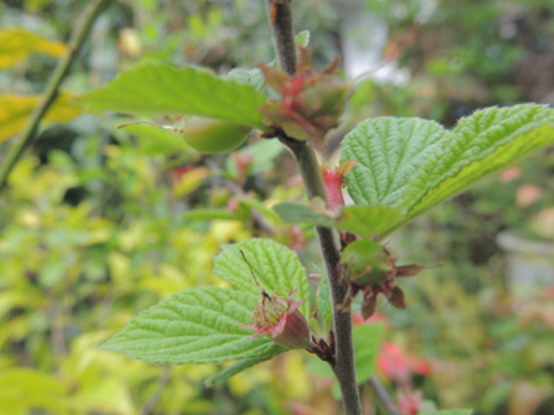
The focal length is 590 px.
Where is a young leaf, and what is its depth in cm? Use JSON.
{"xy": [195, 329], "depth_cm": 8.3}
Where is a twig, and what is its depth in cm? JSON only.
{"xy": [50, 90], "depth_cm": 15.2}
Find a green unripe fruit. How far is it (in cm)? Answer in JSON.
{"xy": [214, 135], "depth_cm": 7.2}
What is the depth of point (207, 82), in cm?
6.0
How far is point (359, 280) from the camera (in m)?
0.070
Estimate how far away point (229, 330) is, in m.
0.083
